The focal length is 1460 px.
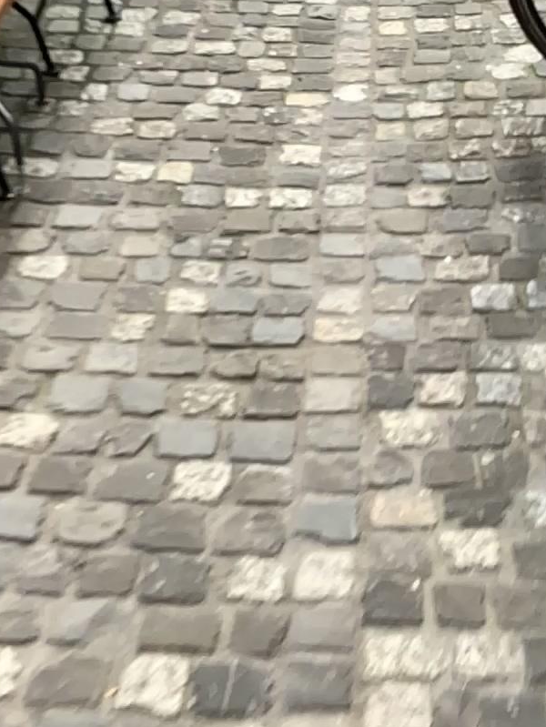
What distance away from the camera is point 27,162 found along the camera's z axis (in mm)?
3194

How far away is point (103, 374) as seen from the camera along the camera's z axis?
2.53 meters

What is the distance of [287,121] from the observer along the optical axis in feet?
11.1

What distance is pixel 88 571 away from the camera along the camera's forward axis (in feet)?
6.91

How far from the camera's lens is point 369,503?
7.29ft

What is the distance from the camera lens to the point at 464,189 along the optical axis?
306cm

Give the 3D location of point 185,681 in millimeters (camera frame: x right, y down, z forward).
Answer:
(-114, 414, 1931)

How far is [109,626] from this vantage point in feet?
6.61

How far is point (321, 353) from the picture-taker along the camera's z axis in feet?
8.43

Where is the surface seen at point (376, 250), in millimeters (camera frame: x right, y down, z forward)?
(202, -221, 2860)

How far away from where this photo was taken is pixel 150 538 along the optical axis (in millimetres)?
2167
